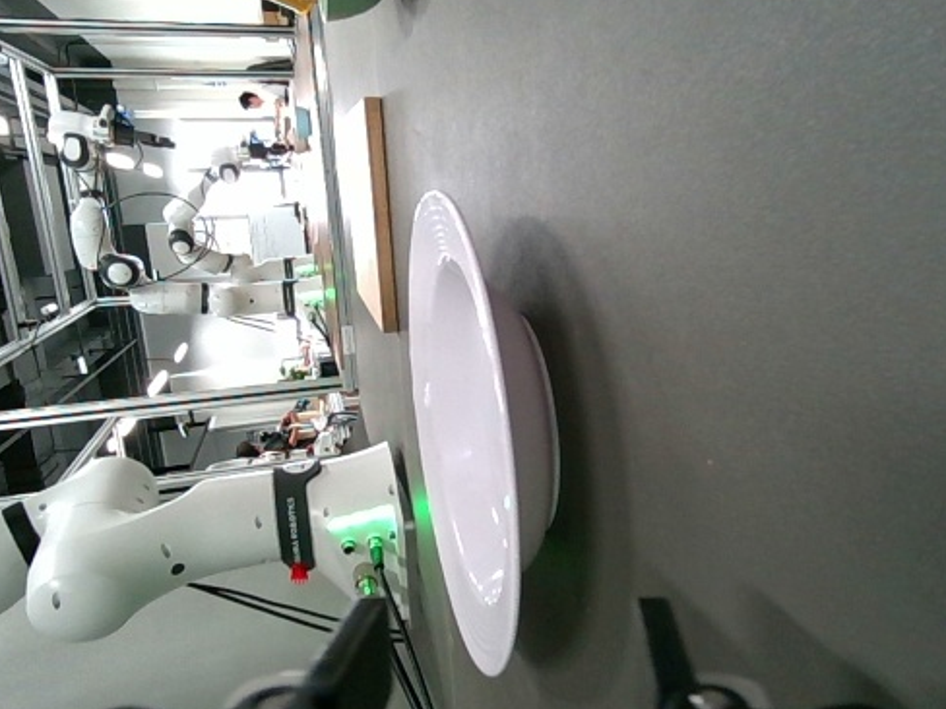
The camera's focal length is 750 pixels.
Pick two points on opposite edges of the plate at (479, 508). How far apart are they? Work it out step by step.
Actual size ~ 15.6 cm
Opposite edges: (460, 216), (513, 643)
Size in the image = sqrt((513 - 460)**2 + (643 - 216)**2) = 430 px
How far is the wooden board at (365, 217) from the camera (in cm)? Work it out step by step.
Actual size ~ 23.2 cm
Opposite edges: (357, 106), (373, 316)
Size in the image = sqrt((373 - 357)**2 + (316 - 106)**2) = 211 px
Depth = focal length * actual size / size in the image = 750 * 23.2 / 211 = 82.5 cm
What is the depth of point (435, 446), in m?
0.430
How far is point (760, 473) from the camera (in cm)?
17.1
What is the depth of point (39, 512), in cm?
80.8
